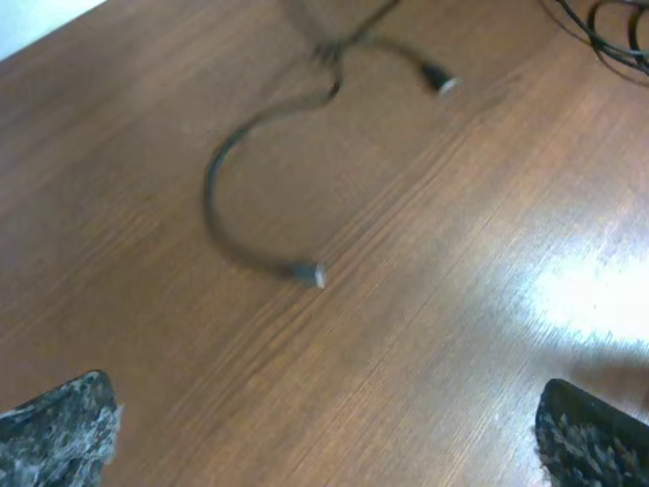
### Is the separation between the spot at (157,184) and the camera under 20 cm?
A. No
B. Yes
A.

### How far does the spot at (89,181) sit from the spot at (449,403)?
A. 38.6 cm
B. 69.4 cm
A.

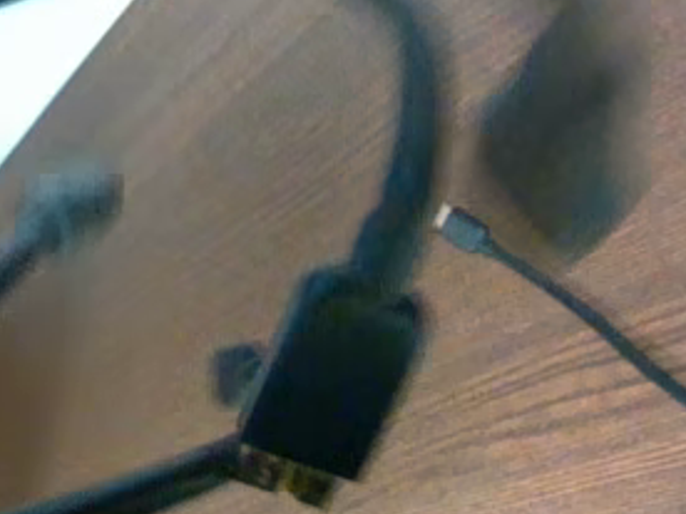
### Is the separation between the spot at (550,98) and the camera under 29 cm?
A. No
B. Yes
A.

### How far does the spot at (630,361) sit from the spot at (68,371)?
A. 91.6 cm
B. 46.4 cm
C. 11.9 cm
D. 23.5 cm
B.

